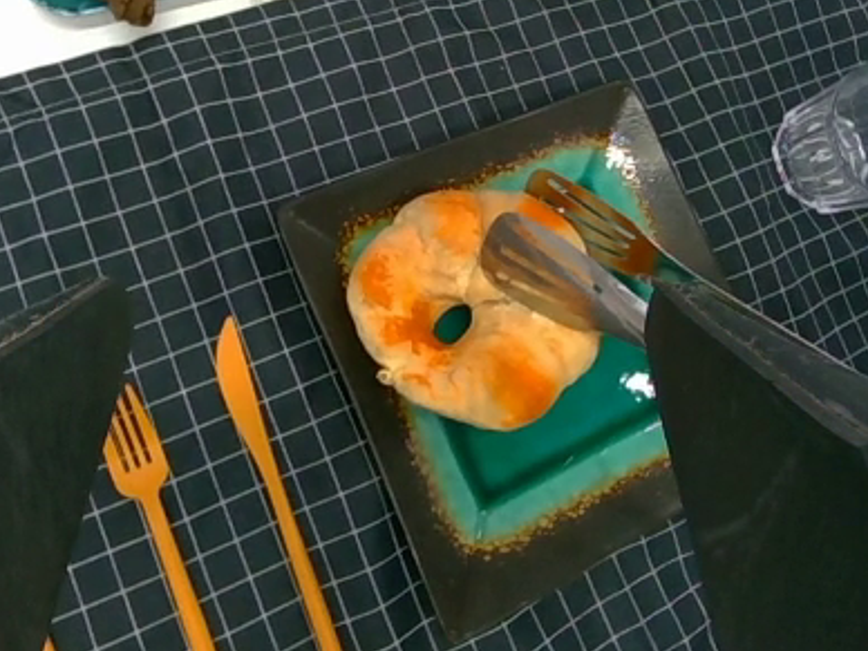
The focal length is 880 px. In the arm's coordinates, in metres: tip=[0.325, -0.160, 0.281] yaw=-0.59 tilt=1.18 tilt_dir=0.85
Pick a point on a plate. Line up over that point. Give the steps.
Plate: pixel (506, 511)
Going straight down, the gripper lands at: (231, 386)
Error right in the picture: about 0.127 m
Error up in the picture: about -0.052 m
Picture right, in the arm's axes = (cos(yaw), sin(yaw)) = (cos(-0.59), sin(-0.59)) = (0.831, -0.556)
Picture up, in the arm's axes = (-sin(yaw), cos(yaw)) = (0.556, 0.831)
Move = error right * picture right + error up * picture up = 0.127 * (0.831, -0.556) + (-0.052) * (0.556, 0.831) = (0.077, -0.114) m
New position = tip + move = (0.325, -0.160) + (0.077, -0.114) = (0.402, -0.274) m
Length of the move = sqrt(0.077^2 + (-0.114)^2) = 0.138 m
Lined up already (within 0.02 m)? 0.138 >= 0.02, so no
